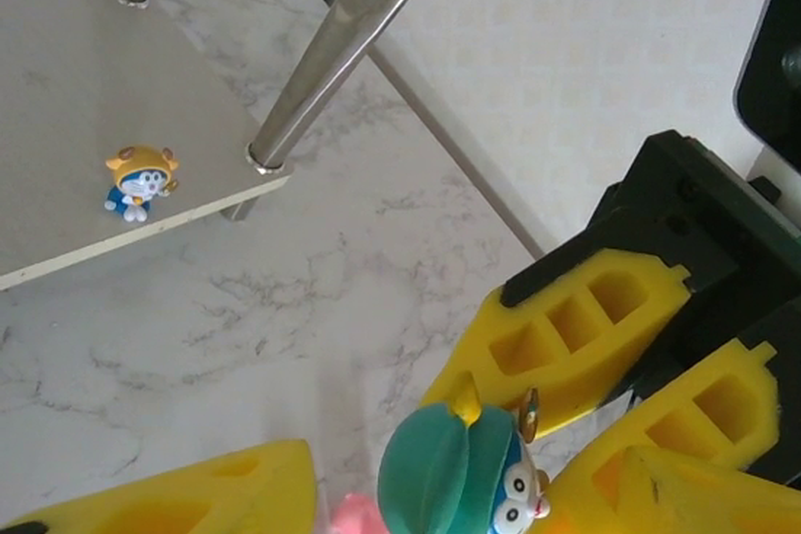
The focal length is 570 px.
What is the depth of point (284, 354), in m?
0.429
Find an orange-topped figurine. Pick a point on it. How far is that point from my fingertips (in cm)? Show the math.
Where the fingertips would meet: pixel (468, 473), depth ≈ 9.5 cm
Orange-topped figurine: pixel (138, 184), depth ≈ 30.7 cm
Forward = object depth - fingertip depth = 30.7 - 9.5 = 21.2 cm
Right of the fingertips ≈ -17.7 cm
Down from the fingertips ≈ -9.0 cm
Straight-line distance = sqrt(forward^2 + right^2 + down^2) = sqrt(21.2^2 + (-17.7)^2 + (-9.0)^2) = 29.0 cm
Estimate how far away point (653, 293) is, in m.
0.117
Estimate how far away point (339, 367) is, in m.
0.457
